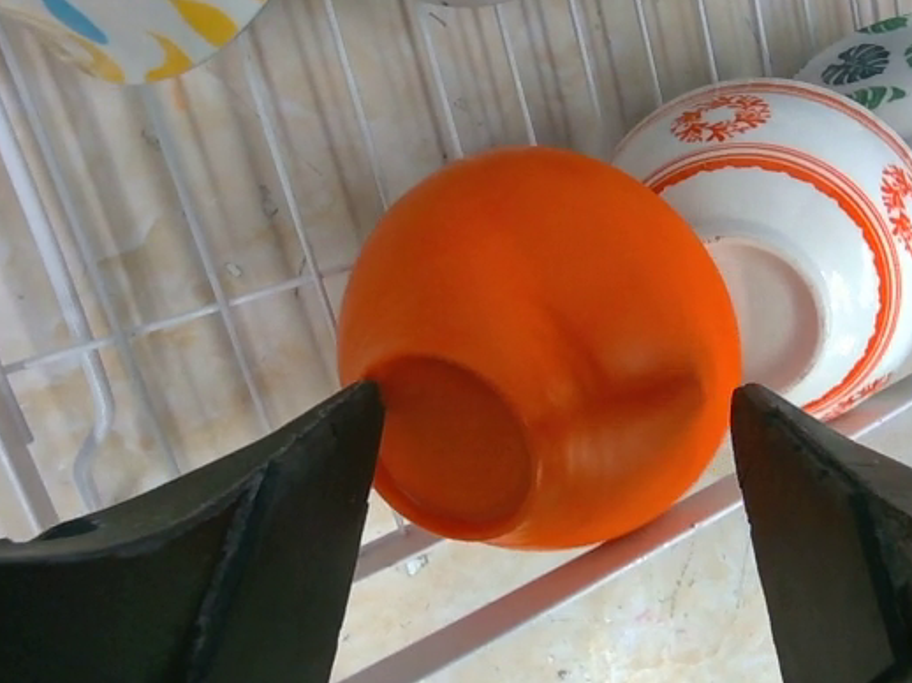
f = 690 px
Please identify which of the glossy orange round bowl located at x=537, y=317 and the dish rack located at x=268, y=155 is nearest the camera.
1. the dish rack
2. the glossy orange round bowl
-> 2. the glossy orange round bowl
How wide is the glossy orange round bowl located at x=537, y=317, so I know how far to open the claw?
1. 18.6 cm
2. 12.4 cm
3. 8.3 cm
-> 3. 8.3 cm
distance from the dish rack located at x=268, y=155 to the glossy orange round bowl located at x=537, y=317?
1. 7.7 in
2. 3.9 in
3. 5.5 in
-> 3. 5.5 in
